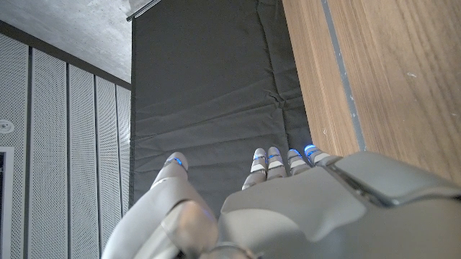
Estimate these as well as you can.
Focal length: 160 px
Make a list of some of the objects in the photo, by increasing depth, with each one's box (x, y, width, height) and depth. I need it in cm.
1. brown wooden panel: [283, 0, 76, 155], 32.0 cm
2. black fabric curtain: [130, 0, 181, 216], 72.8 cm

